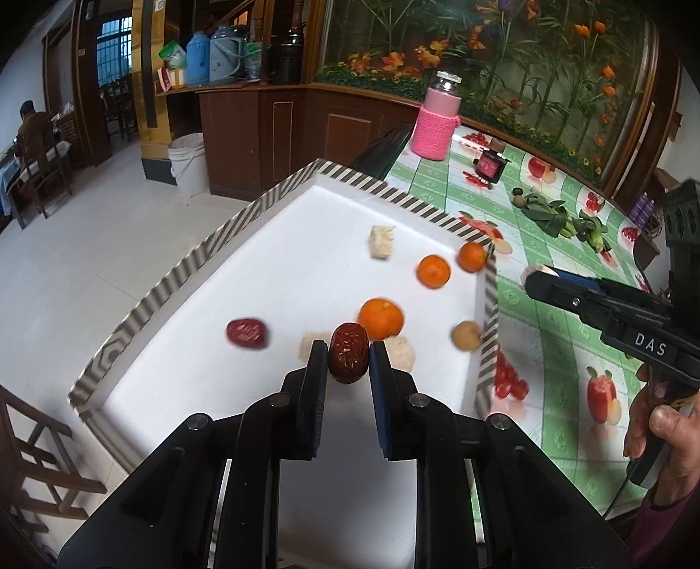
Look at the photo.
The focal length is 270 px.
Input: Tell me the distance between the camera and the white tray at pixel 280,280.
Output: About 0.213 m from the camera.
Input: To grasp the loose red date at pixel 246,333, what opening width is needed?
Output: I'd estimate 0.020 m.
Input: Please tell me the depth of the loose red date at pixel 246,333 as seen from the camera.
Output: 0.161 m.
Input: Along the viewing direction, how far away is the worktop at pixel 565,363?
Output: Somewhere near 0.214 m.
